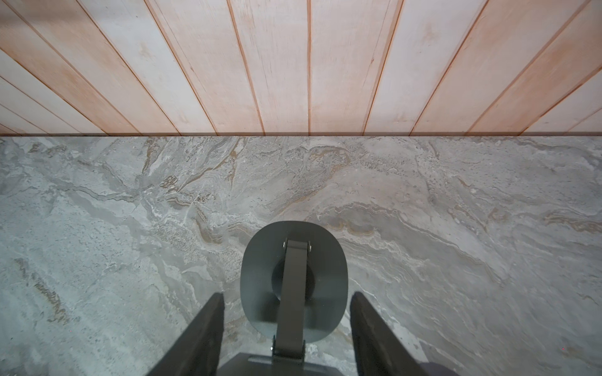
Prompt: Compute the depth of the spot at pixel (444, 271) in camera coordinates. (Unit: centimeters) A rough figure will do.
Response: About 21 cm from the camera.

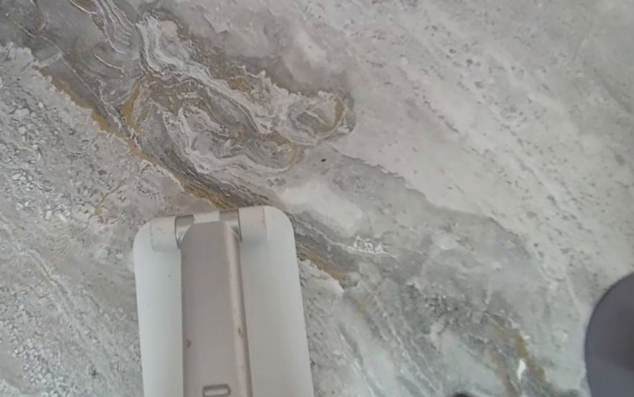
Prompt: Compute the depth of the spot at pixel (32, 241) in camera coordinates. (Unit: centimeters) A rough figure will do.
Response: About 18 cm from the camera.

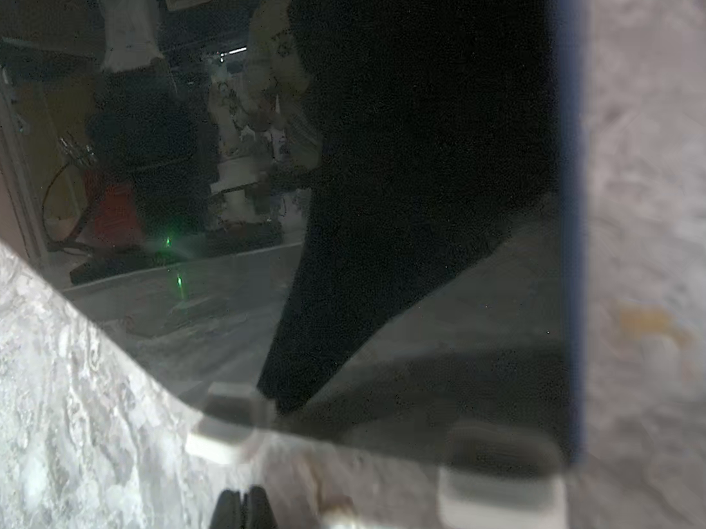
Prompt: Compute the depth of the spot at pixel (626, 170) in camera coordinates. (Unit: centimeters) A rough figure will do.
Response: About 8 cm from the camera.

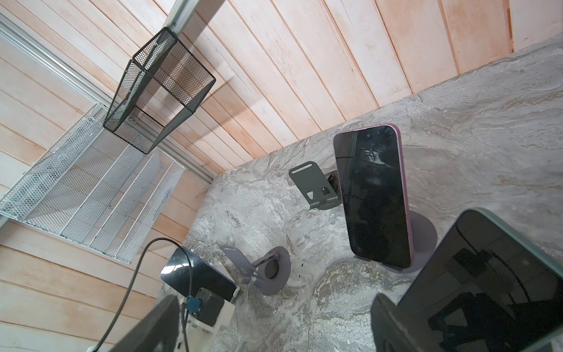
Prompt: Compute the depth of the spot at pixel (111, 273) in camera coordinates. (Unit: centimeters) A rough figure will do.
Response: About 67 cm from the camera.

